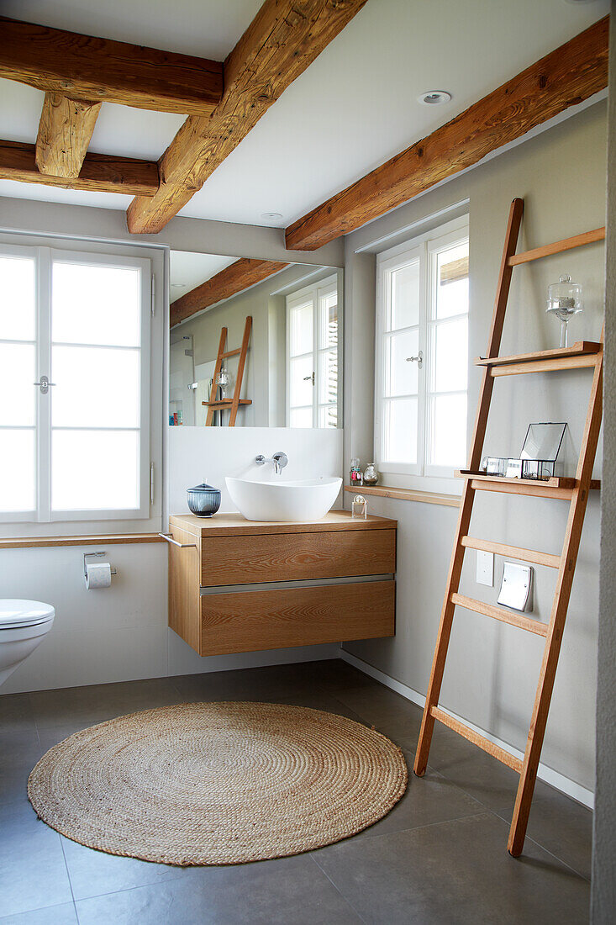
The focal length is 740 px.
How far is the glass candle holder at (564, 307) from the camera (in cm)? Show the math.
Opposite edges: (564, 275), (564, 347)
Actual size ≈ 22.6 cm
Apparent size = 347 − 275 = 72 px
Depth = focal length × actual size / apparent size = 740 × 22.6 / 72 = 232.3 cm
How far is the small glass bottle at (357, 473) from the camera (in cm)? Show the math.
Opposite edges: (356, 457), (356, 486)
Actual size ≈ 14.7 cm
Apparent size = 486 − 457 = 29 px
Depth = focal length × actual size / apparent size = 740 × 14.7 / 29 = 375.1 cm
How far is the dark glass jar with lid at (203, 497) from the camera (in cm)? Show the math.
Opposite edges: (186, 499), (221, 499)
Actual size ≈ 15.9 cm
Apparent size = 221 − 186 = 35 px
Depth = focal length × actual size / apparent size = 740 × 15.9 / 35 = 336.2 cm
